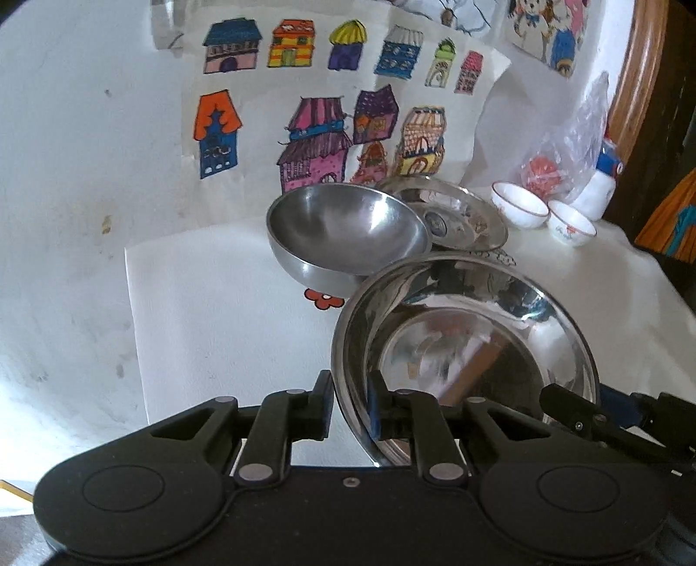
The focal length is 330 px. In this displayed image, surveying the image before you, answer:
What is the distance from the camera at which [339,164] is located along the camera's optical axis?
329mm

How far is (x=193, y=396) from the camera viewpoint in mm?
178

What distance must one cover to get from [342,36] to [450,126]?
19.6 cm

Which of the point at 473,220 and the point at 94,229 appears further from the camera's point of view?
the point at 473,220

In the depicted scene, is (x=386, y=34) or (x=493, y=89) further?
(x=493, y=89)

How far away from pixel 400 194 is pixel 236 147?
7.66 inches

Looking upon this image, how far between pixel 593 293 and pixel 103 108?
53.1 centimetres

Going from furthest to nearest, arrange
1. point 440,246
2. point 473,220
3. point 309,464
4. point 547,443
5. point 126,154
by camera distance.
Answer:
point 473,220 > point 440,246 > point 126,154 > point 309,464 > point 547,443

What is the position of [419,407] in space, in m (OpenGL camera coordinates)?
(0.020, -0.031, -0.089)

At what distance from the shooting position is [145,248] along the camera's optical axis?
0.26 metres

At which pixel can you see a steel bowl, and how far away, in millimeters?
(348, 235), 264 millimeters

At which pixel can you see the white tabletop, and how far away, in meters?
(217, 314), 0.225 meters

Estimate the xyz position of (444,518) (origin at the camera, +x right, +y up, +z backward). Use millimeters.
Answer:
(17, -39, -47)

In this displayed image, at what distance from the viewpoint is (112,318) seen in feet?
0.98

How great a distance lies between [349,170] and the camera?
34.0 centimetres

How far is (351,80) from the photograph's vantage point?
0.26 m

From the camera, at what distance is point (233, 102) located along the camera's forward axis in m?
0.23

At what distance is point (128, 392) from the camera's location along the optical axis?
0.39 metres

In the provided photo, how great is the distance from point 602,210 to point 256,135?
58.6 cm

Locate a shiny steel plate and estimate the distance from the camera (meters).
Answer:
(470,343), 0.200 meters
